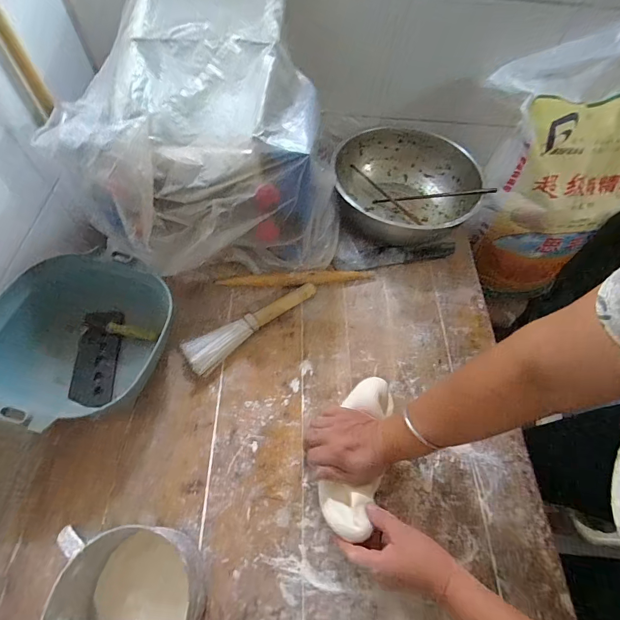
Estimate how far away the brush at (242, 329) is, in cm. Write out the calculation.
Edges: (184, 355), (316, 291)
Physical size across the line of sight: about 25.4 cm
Size in pixels = sqrt((316 - 184)^2 + (355 - 291)^2) = 147 px
Focal length: about 350 px
Distance = focal length * physical size / size in pixels = 350 * 25.4 / 147 = 60.5 cm
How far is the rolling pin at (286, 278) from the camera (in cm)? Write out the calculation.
Edges: (218, 284), (374, 274)
Physical size across the line of sight: about 29.7 cm
Size in pixels = sqrt((374 - 218)^2 + (284 - 274)^2) = 156 px
Distance = focal length * physical size / size in pixels = 350 * 29.7 / 156 = 66.6 cm
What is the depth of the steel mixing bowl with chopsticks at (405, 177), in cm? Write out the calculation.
Edges: (335, 186), (483, 186)
Physical size across the line of sight: about 31.5 cm
Size in pixels = 483 - 335 = 148 px
Distance = focal length * physical size / size in pixels = 350 * 31.5 / 148 = 74.5 cm
